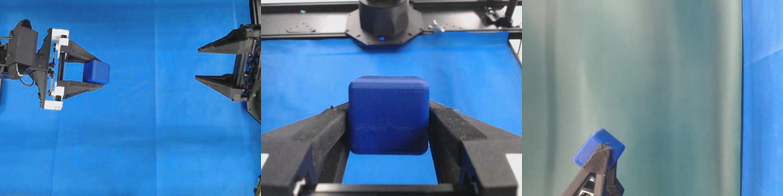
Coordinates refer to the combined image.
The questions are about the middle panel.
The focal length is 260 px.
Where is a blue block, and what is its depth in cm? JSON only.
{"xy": [388, 115], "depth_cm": 13.7}
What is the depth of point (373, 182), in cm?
40.7
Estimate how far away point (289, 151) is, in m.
0.091
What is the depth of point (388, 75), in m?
0.567
